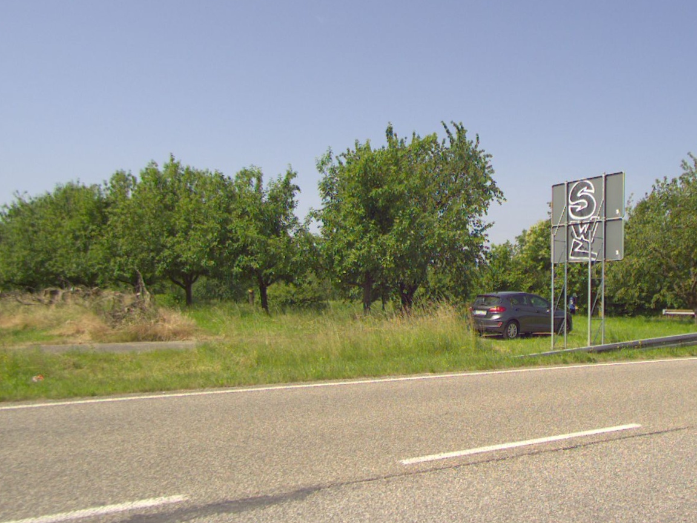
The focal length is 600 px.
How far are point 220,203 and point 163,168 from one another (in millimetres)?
7375

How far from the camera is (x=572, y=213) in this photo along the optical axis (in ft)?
51.8

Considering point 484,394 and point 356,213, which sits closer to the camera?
point 484,394

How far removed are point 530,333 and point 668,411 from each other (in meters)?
12.2

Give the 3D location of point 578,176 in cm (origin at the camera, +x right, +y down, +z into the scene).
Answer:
(617, -221, 1568)

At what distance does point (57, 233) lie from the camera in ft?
107

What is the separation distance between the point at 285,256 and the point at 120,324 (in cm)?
646

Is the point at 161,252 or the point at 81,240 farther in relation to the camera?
the point at 81,240

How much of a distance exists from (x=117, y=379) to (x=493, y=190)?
23.3m

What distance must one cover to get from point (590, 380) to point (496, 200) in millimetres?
20296

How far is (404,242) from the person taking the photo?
756 inches

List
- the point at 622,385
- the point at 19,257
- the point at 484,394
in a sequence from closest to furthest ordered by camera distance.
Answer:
the point at 484,394, the point at 622,385, the point at 19,257

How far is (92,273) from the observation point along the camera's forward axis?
114 ft

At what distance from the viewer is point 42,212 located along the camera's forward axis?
126 ft

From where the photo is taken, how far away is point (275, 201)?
24.7m

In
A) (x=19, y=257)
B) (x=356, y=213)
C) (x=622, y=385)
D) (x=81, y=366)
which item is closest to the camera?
(x=622, y=385)

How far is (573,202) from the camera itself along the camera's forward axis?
15686mm

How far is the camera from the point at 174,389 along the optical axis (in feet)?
26.8

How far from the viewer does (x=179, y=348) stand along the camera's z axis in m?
12.7

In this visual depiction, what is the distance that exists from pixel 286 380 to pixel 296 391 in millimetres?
783

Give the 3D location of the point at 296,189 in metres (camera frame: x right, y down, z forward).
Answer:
(-2.19, -2.95, 25.86)

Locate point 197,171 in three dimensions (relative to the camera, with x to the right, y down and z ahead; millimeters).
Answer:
(-7569, -4321, 31033)

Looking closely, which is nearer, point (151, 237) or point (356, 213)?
point (356, 213)
